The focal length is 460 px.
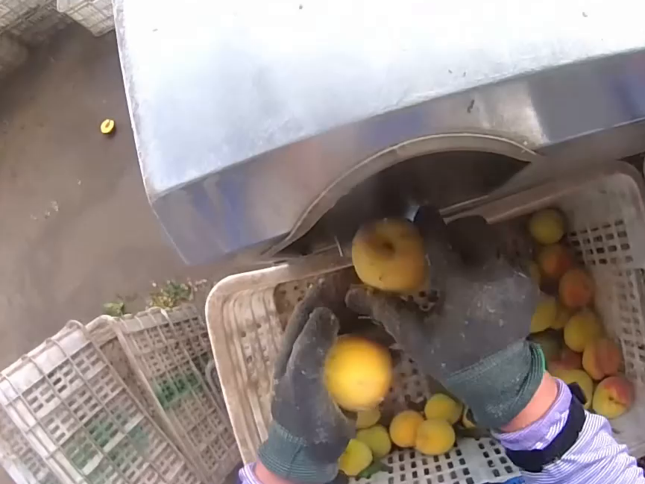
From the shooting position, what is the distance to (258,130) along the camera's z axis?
0.626 feet

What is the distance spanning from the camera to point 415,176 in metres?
0.363

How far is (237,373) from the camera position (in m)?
0.488

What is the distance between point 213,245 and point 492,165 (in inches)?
10.21

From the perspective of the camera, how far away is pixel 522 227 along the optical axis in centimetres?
70.9

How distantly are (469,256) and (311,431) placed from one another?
0.534 ft

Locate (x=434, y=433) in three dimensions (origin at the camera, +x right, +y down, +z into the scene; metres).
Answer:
(0.168, 0.285, 0.626)

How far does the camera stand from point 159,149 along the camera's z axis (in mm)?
197

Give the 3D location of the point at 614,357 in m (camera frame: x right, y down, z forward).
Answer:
(0.425, 0.165, 0.550)

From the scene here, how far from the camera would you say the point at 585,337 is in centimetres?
59.4

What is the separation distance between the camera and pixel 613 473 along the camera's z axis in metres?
0.262

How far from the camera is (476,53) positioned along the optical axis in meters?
0.180

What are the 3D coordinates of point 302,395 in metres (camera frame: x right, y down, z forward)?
(-0.014, 0.107, 0.306)

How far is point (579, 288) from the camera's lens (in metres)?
0.611
